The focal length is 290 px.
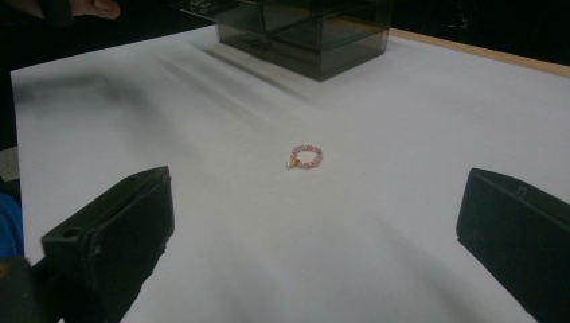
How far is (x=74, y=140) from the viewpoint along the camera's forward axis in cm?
28.2

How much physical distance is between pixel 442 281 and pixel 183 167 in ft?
0.643

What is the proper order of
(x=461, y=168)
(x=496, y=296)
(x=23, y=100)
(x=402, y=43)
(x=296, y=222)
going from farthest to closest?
(x=402, y=43) > (x=23, y=100) > (x=461, y=168) > (x=296, y=222) > (x=496, y=296)

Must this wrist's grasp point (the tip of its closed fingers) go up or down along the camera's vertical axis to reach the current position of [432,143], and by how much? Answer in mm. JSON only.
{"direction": "up", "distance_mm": 21}

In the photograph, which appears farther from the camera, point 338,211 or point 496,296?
point 338,211

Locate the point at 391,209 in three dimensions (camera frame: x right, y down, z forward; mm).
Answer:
(70, 31, 191)

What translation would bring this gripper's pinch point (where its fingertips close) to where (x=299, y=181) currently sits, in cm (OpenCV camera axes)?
(0.2, 0.8, 10.5)

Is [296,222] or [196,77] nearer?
[296,222]

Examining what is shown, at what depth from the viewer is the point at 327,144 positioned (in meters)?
0.251

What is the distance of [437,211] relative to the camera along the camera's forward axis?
187 millimetres

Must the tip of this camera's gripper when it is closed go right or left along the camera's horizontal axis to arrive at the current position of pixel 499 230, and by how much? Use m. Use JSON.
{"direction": "right", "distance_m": 0.041}

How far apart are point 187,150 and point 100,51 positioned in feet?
1.199

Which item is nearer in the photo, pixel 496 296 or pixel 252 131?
pixel 496 296

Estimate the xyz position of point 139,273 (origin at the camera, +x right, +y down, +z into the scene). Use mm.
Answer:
(-37, 29, 74)

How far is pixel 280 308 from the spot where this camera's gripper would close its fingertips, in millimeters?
77

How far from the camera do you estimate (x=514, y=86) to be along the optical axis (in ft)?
1.024

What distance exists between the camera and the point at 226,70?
0.391 m

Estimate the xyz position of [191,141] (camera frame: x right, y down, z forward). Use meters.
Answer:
(-0.085, -0.018, 0.267)

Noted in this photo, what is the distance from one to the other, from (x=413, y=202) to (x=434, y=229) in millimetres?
23

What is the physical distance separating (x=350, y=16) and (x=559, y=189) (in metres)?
0.254

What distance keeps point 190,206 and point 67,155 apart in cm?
14.8

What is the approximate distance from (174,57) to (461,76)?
0.397 metres

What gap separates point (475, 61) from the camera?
370 mm

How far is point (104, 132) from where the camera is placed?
0.291m

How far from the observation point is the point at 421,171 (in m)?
0.217

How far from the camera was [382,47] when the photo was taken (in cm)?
39.6

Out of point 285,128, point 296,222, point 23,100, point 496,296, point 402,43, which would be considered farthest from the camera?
point 402,43
